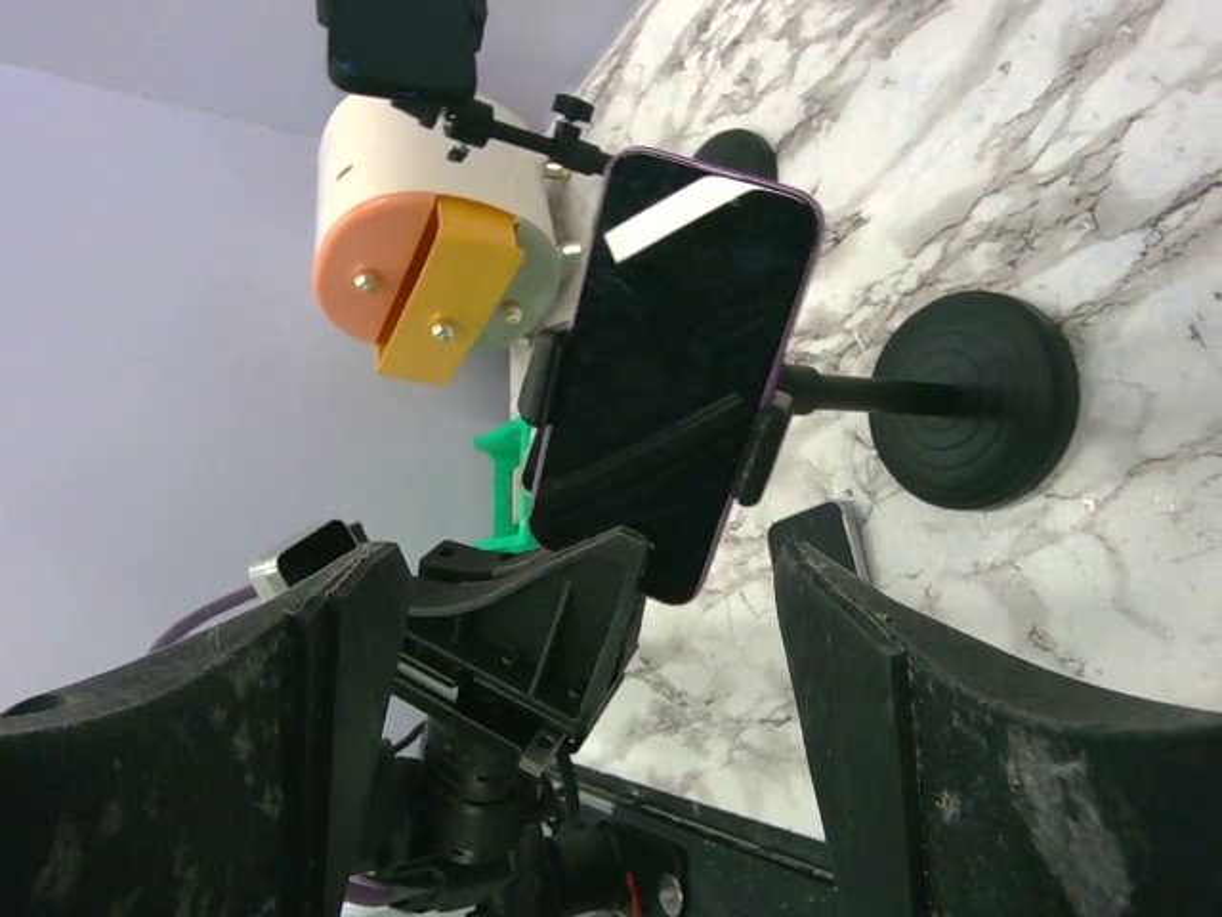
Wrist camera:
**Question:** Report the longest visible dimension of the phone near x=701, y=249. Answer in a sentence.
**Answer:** In the real world, the longest dimension of the phone near x=701, y=249 is about 12.1 cm.

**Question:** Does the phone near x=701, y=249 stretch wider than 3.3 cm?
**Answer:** yes

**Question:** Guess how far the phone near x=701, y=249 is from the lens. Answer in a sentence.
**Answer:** From the look of it, the phone near x=701, y=249 is 22.4 cm from the camera.

